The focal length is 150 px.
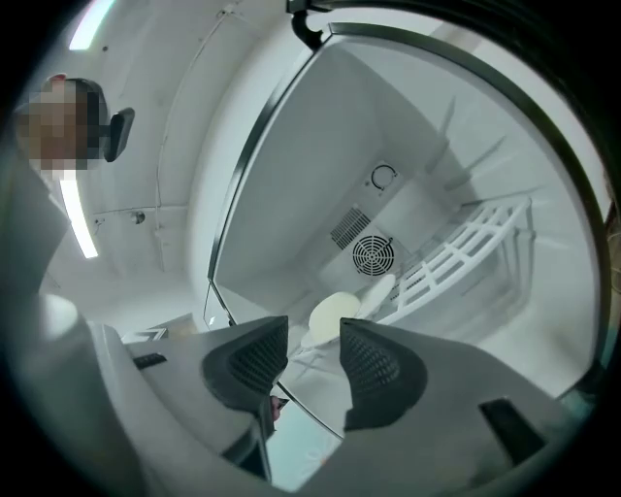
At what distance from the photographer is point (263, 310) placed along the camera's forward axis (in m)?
0.258

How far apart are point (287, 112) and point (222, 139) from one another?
1.454 metres

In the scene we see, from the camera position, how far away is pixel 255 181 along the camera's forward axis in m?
0.142

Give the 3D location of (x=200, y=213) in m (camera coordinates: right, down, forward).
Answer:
(-1.293, -0.392, 1.459)

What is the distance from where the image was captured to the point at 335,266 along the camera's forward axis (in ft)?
1.087

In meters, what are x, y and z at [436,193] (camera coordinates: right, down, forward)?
(0.211, -0.089, 0.193)

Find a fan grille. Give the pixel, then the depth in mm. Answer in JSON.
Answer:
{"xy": [371, 255], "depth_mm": 270}

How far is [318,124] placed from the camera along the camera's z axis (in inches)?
4.94

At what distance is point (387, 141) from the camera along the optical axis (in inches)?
7.62

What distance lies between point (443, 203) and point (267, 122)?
278mm

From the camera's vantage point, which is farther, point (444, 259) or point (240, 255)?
point (240, 255)

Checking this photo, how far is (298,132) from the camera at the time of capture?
0.122 meters

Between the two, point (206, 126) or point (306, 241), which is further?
point (206, 126)

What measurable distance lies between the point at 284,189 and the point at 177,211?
2528mm

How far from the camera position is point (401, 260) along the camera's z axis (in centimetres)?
24.3

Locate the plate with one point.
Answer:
[379, 288]

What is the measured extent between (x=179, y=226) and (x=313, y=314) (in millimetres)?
2788

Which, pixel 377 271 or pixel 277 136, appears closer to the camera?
pixel 277 136

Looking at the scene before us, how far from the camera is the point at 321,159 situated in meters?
0.173

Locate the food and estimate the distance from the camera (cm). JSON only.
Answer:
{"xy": [334, 314], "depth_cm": 17.5}
